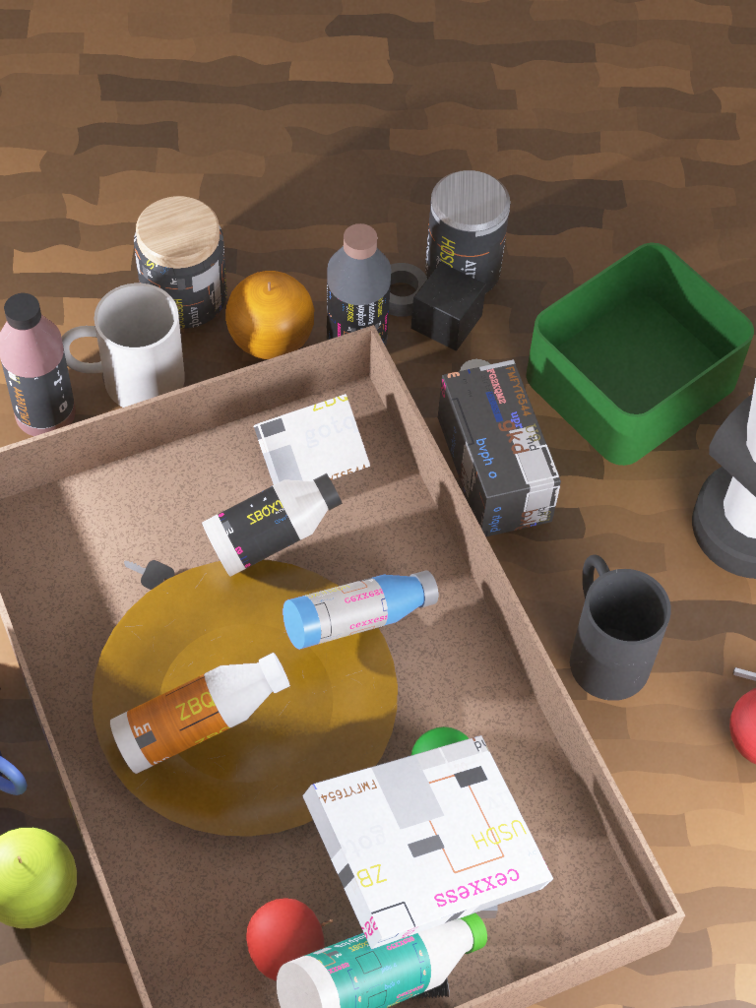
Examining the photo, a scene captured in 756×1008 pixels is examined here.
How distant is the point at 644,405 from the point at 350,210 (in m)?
0.362

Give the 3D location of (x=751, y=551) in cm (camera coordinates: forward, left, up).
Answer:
(159.9, -32.7, -4.2)

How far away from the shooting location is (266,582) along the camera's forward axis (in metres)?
1.586

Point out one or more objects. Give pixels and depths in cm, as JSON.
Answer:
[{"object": "box", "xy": [313, 442], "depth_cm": 163.1}, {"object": "bottle", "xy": [270, 521], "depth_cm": 154.1}]

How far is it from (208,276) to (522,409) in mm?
319

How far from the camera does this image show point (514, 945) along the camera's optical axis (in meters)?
1.443

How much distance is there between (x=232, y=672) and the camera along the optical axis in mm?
1464

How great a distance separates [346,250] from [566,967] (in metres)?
0.648

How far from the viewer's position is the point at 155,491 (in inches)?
64.93

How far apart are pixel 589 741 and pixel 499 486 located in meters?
0.249

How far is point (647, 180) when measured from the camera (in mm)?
1862

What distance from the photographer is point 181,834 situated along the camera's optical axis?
4.863 ft

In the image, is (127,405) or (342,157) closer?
(127,405)

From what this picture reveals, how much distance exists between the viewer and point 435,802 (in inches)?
55.27

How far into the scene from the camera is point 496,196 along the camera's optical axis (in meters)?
1.701

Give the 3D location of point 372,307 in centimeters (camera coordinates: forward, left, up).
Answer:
(166.3, 0.5, 17.9)

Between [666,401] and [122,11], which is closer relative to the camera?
[666,401]

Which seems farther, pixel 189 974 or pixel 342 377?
pixel 342 377
